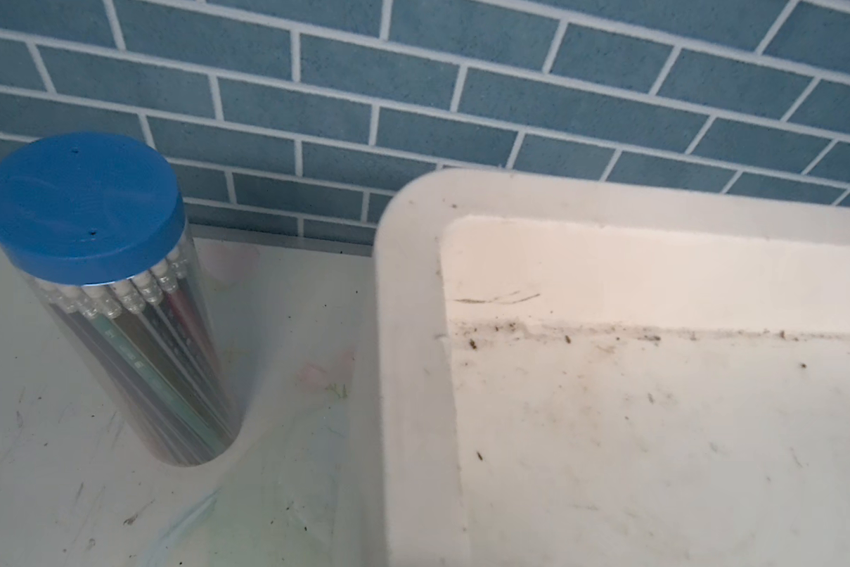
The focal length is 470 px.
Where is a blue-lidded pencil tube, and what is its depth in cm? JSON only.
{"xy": [82, 199], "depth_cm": 18.5}
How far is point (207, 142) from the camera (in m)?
0.40
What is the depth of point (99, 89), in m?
0.36
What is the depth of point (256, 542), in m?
0.32
